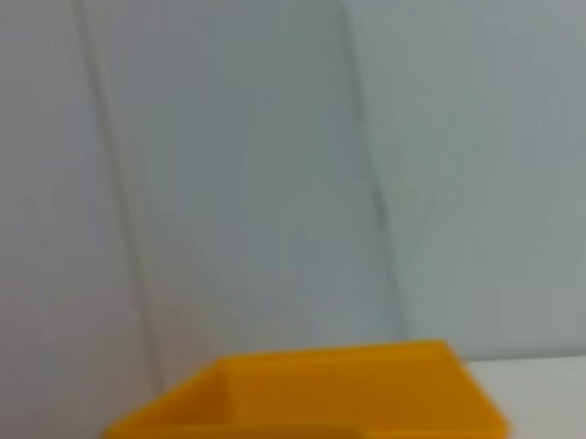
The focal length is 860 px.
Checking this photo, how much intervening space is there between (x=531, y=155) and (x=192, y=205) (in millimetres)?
391

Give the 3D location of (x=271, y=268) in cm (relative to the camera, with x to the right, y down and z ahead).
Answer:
(-1.7, 4.0, 70.3)

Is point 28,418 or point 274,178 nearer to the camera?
point 28,418

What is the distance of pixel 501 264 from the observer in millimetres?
896

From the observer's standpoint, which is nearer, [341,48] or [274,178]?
[274,178]

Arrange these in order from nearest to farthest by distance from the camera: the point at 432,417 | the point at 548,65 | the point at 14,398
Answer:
1. the point at 14,398
2. the point at 432,417
3. the point at 548,65

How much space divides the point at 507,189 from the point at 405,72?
0.161 meters

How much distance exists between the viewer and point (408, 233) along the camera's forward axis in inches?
36.59

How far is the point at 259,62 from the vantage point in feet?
2.368

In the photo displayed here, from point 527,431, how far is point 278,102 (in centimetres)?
34.5

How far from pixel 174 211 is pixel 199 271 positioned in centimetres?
5.0

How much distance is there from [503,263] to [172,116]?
1.407 ft

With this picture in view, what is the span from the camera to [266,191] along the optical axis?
0.710 m

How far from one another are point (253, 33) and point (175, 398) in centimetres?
31.4

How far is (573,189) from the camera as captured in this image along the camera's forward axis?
0.845 metres

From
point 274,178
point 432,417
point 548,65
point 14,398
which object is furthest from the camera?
point 548,65

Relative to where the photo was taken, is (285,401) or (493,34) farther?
(493,34)

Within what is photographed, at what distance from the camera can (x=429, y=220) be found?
924mm

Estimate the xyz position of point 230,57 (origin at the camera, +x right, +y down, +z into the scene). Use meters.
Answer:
(-0.050, -0.131, 0.689)

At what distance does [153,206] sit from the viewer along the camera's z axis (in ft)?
1.935

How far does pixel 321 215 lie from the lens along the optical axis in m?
0.781

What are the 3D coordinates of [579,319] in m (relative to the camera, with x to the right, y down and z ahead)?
(0.287, 0.100, 0.871)

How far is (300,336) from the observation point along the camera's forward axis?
72.9cm
